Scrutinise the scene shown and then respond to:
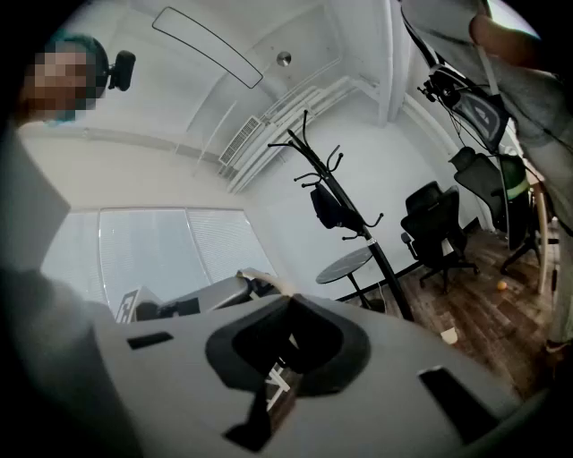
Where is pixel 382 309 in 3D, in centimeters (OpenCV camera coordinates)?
(111.1, 99.5, 127.9)

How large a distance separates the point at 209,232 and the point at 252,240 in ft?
2.418

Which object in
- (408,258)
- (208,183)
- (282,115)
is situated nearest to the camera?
(408,258)

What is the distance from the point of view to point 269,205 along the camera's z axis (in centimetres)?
260.2

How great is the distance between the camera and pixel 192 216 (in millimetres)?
1677

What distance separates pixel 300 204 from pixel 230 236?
125.9 centimetres

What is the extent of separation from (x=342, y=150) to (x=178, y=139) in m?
2.629

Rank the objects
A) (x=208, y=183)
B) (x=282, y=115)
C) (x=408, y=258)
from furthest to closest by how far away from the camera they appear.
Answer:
(x=208, y=183), (x=282, y=115), (x=408, y=258)

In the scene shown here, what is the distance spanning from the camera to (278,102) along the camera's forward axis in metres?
1.674

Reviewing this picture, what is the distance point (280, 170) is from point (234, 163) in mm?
853

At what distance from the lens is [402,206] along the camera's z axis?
148.7 centimetres

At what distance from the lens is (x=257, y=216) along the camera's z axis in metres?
2.708

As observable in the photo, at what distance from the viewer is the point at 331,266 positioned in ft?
5.819

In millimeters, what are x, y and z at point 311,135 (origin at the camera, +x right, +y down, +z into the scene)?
(363, -1564, 2037)

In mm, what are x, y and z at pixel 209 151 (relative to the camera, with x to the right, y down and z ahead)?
(-1500, -1418, 2132)

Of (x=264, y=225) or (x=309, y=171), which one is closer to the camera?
(x=309, y=171)

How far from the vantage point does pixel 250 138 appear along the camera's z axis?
5.941ft

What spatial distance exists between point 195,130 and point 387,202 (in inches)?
121.83

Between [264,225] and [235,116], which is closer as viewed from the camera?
[235,116]

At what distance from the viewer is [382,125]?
1496 millimetres

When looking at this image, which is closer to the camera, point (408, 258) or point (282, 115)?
point (408, 258)

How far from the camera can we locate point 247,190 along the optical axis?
2.851 m

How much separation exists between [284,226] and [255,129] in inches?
65.30
